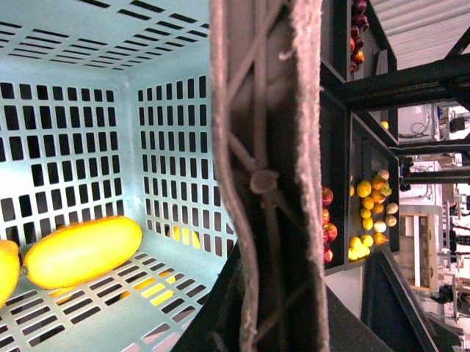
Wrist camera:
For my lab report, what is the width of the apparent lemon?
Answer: 5.8 cm
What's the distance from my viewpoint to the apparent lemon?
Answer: 27.3 cm
